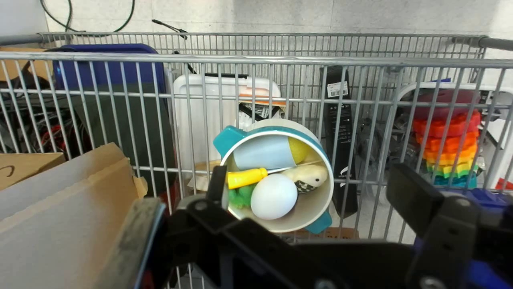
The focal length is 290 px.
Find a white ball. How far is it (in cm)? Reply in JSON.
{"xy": [275, 192], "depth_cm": 29.9}
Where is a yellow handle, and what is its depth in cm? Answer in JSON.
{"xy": [245, 178], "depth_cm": 31.1}
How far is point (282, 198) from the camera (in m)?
0.30
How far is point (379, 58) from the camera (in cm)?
31.5
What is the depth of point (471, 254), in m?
0.08
